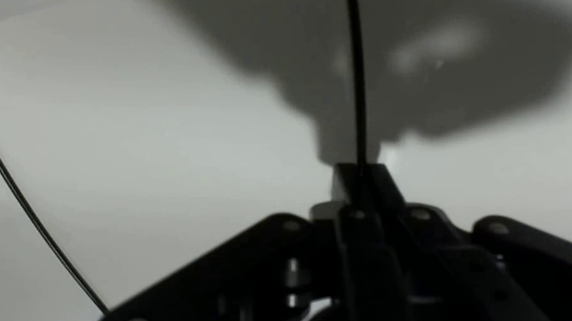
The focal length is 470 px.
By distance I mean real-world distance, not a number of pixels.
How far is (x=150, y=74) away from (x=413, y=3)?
0.368 feet

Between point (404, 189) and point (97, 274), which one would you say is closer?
point (404, 189)

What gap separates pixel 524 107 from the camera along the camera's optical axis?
0.150 m

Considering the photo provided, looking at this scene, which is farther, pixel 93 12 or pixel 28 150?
pixel 28 150

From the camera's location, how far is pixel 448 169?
174mm

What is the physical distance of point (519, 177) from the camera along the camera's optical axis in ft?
0.545

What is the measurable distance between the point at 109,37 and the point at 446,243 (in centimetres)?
15.5

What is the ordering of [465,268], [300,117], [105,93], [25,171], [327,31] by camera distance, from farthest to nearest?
1. [25,171]
2. [105,93]
3. [300,117]
4. [327,31]
5. [465,268]

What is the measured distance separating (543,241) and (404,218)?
33mm

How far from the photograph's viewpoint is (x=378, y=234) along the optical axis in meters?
0.119

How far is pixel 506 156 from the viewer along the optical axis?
163 millimetres

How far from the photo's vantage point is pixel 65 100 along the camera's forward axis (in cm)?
22.6

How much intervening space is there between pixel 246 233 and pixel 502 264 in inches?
2.49

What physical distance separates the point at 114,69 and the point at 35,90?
55 millimetres

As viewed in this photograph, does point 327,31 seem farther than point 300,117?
No

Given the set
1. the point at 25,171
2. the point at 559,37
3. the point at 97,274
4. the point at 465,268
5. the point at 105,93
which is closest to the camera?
the point at 465,268

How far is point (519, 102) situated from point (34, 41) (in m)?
0.201

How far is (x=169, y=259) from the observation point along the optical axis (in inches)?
11.00

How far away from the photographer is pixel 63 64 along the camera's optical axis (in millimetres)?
213

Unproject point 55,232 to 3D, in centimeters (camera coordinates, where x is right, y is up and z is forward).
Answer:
(-15.2, -4.7, 30.8)

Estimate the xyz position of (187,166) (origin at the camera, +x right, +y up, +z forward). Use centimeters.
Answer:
(-4.7, -0.3, 22.5)

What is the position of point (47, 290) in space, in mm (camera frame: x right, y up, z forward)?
(-186, -102, 368)

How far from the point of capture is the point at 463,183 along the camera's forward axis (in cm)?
17.6
